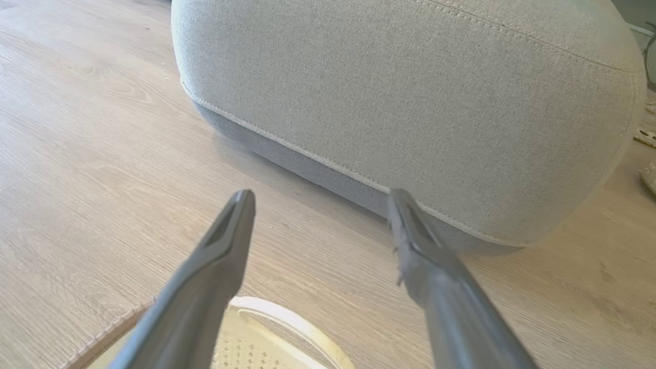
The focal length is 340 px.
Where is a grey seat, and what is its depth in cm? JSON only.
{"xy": [410, 59], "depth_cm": 33.4}
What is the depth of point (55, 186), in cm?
48.9
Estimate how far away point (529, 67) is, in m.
0.299
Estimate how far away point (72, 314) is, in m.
0.374
